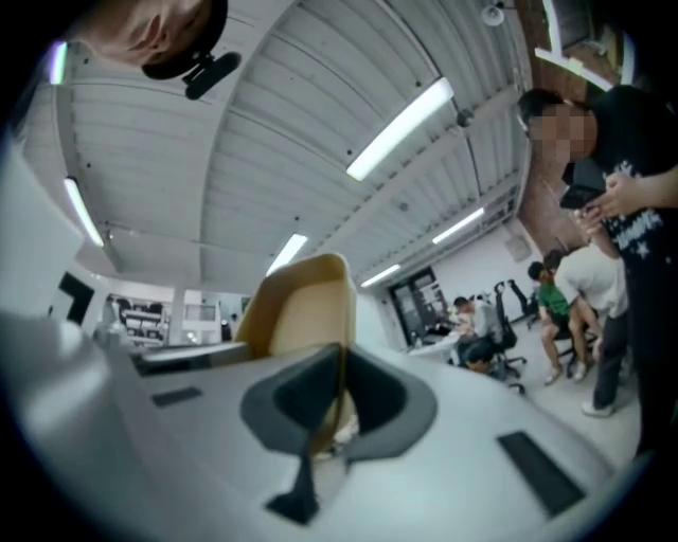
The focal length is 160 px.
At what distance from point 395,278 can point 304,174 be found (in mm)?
4138

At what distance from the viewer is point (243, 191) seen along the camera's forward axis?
1589 mm

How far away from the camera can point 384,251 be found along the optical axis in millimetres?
3787

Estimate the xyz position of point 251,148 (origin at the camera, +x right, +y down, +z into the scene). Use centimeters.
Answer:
(-92.1, -115.2, 122.6)

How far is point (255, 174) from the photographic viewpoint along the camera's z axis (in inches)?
57.93

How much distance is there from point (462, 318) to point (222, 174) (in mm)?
3993

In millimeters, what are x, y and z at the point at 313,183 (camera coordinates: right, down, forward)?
(-392, -1002, 1798)

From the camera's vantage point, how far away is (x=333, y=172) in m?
1.720

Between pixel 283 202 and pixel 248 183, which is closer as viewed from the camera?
pixel 248 183

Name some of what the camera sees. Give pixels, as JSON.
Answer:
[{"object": "container", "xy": [302, 307]}]

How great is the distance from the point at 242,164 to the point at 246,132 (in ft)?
1.136

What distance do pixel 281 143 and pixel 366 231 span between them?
2027 millimetres

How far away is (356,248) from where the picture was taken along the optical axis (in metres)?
3.379

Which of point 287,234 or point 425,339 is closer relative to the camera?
point 425,339

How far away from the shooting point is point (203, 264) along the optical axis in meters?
2.456

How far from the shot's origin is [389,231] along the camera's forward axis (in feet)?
10.188

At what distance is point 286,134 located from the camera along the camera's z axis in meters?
1.220

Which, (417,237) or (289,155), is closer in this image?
(289,155)
